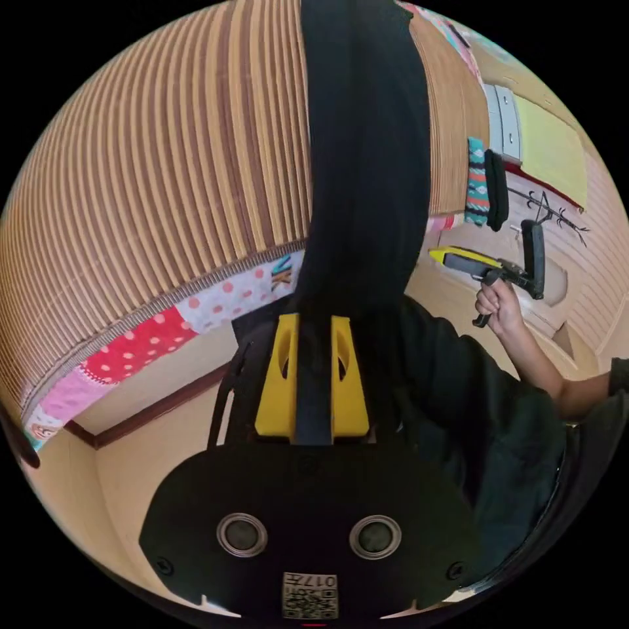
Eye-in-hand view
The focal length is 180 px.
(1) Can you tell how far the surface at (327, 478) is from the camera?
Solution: 4.2 cm or so.
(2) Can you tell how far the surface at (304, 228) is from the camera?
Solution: 20.5 cm or so.
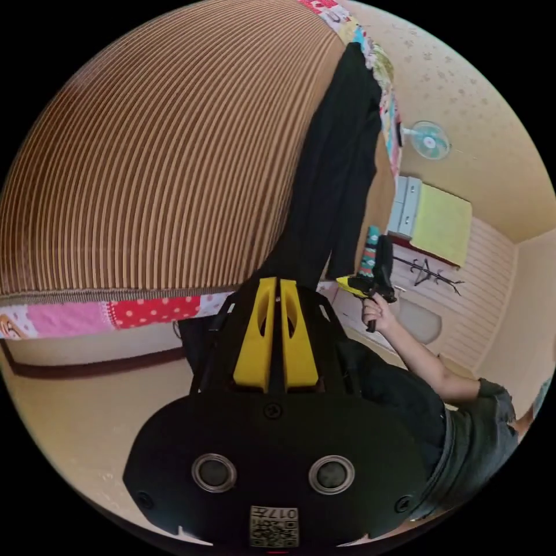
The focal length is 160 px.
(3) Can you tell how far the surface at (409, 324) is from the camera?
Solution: 218.4 cm or so.
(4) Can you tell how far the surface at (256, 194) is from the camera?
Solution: 26.4 cm or so.
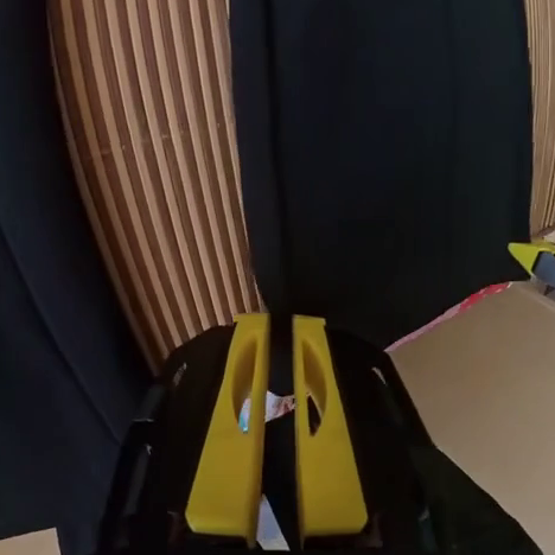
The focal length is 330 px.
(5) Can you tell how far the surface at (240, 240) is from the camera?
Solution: 18.5 cm or so.
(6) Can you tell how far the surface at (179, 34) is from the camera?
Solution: 13.0 cm or so.
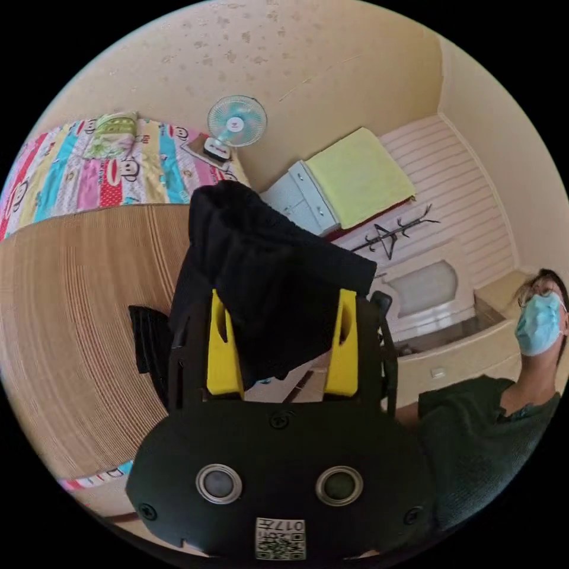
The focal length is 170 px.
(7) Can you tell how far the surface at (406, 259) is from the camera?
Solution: 174.3 cm or so.
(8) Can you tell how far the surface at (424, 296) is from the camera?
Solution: 175.9 cm or so.
